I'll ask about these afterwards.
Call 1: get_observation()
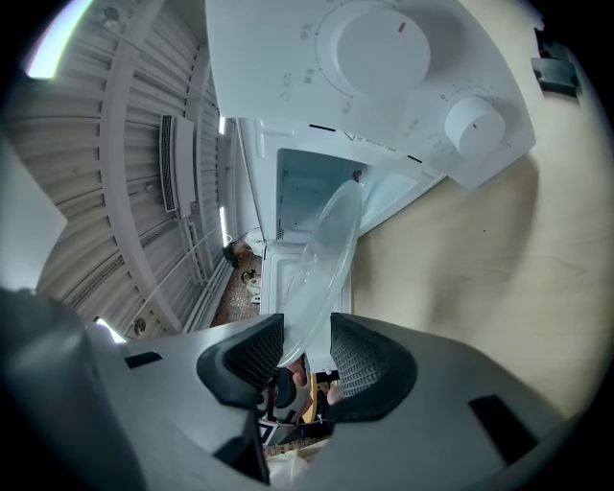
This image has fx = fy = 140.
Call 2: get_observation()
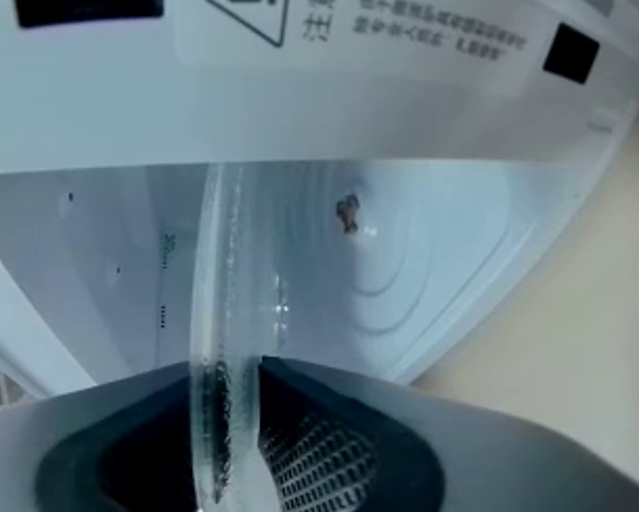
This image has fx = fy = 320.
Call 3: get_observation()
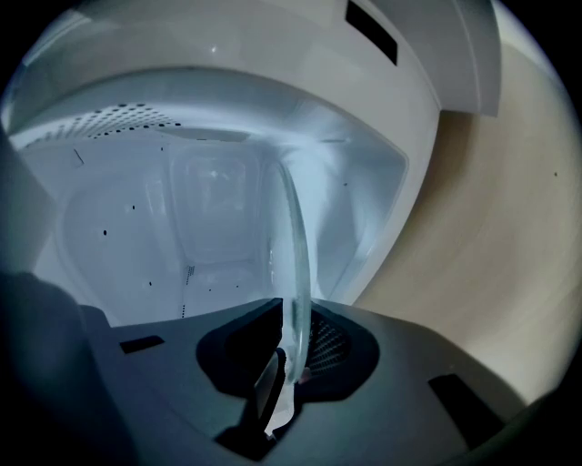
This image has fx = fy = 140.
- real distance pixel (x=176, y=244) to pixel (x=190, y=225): 0.05 meters
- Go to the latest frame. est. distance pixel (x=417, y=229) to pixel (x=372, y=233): 0.05 meters
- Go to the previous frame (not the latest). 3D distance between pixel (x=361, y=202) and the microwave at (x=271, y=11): 0.23 meters
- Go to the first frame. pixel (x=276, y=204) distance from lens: 0.22 meters
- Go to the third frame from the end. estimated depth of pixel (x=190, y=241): 2.41 meters
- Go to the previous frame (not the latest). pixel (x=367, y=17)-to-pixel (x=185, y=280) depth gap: 0.32 meters
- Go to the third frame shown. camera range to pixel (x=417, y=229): 0.08 meters
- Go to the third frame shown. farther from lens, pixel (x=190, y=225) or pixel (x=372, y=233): pixel (x=190, y=225)
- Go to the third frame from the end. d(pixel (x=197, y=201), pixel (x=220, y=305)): 2.46 meters
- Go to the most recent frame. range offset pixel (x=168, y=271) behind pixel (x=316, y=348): 0.13 meters
